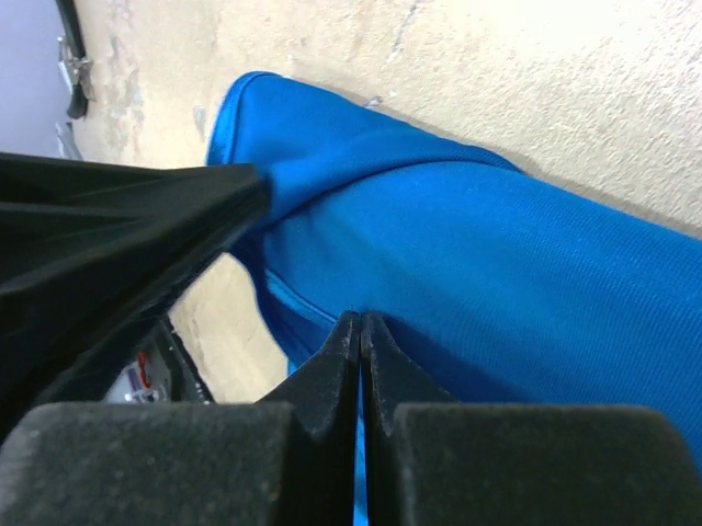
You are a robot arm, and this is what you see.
Question: Report the depth value at pixel [421, 244]. [cm] Leave out the unit.
Answer: 12.8

Question: Give me the direct distance from pixel [681, 46] to pixel [529, 422]. [cm] Leave out the unit.
Answer: 8.2

Question: Give the 3D distance separating pixel [584, 111] and pixel [626, 299]. [cm] Leave out the unit.
Answer: 3.9

Question: Checking: how far is pixel [660, 252] from my camera right now? [cm] Leave out the unit.
Answer: 8.5

Question: In this picture, how far from the camera is pixel [584, 111]? [cm] Leave out the unit.
Answer: 9.6

Question: Please report the distance between the lens and pixel [681, 46]. [cm] Leave out the unit.
Answer: 8.1

